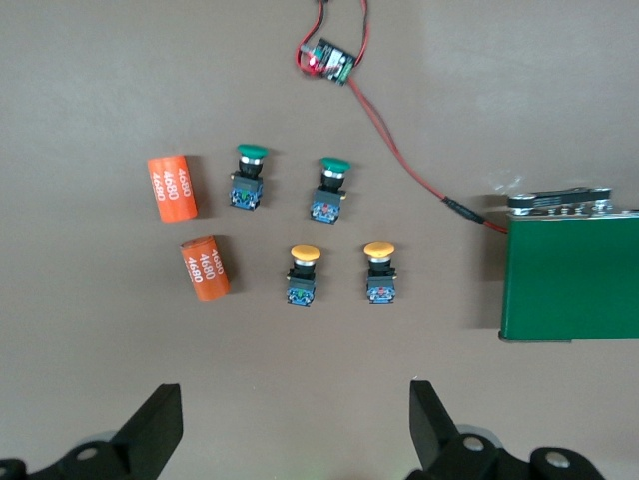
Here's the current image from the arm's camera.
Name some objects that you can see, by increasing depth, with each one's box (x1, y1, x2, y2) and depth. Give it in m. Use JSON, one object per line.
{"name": "green metal box", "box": [500, 211, 639, 341], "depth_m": 0.441}
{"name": "small circuit board", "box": [310, 39, 355, 86], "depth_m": 0.454}
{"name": "green push button", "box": [321, 157, 351, 173], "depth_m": 0.469}
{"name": "green push button", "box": [238, 144, 269, 159], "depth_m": 0.471}
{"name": "orange cylinder", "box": [148, 156, 198, 223], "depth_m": 0.480}
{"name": "yellow push button", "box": [363, 242, 394, 259], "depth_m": 0.498}
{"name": "yellow push button", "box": [291, 245, 320, 262], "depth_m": 0.510}
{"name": "orange cylinder", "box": [181, 235, 230, 301], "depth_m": 0.511}

